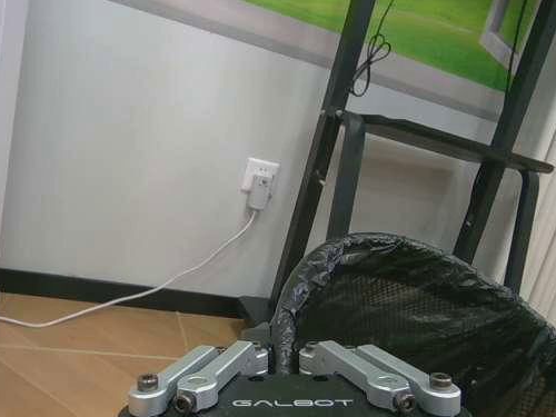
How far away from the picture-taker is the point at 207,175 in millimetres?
1070

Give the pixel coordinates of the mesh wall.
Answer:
(422, 319)

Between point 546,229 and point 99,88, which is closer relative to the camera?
point 99,88

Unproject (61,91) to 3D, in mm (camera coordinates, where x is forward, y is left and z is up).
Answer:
(929, 467, 252)

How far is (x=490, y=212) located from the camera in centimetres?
128.8

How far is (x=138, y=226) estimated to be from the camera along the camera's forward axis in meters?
1.043

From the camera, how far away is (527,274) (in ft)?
4.163

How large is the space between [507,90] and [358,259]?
1161 millimetres

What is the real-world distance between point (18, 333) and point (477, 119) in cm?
128.5

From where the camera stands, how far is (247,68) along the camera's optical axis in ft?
3.428

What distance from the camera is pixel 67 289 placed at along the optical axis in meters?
1.010

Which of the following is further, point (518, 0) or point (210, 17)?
point (518, 0)

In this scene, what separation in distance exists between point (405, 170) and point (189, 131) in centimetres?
60.8

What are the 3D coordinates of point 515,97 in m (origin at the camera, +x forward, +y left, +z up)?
(1.167, -0.612, 0.286)

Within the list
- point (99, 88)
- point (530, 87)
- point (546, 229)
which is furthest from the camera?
point (546, 229)

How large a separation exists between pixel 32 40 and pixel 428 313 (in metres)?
0.950

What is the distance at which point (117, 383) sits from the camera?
76.5 centimetres

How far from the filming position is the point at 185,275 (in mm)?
1107
